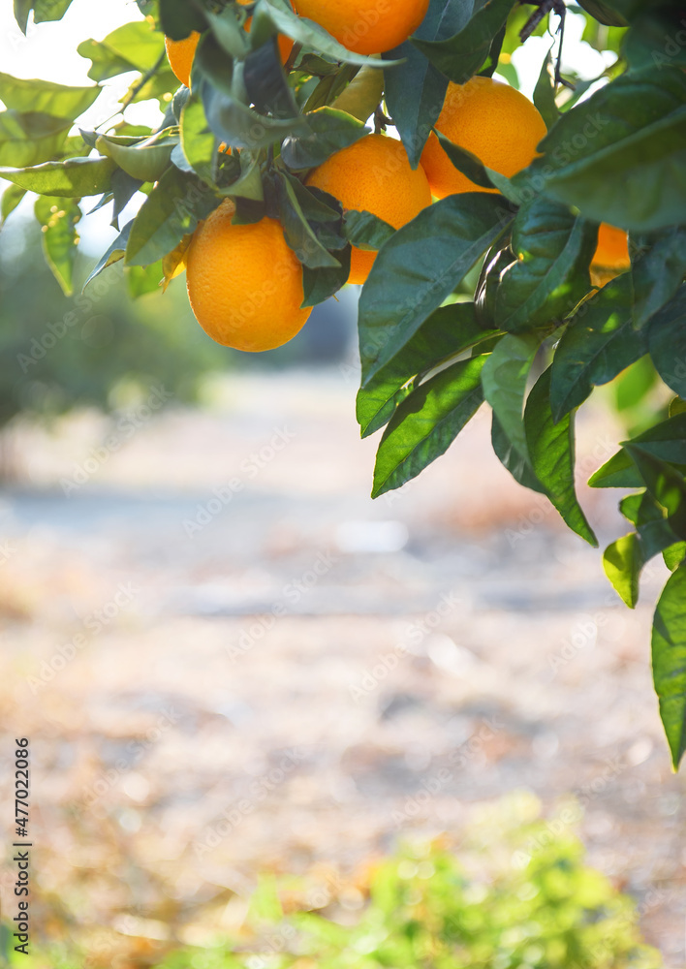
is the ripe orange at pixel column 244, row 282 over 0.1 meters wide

nope

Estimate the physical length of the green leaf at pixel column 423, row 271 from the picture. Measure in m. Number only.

0.114

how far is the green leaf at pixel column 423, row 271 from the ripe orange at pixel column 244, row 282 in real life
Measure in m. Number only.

0.120

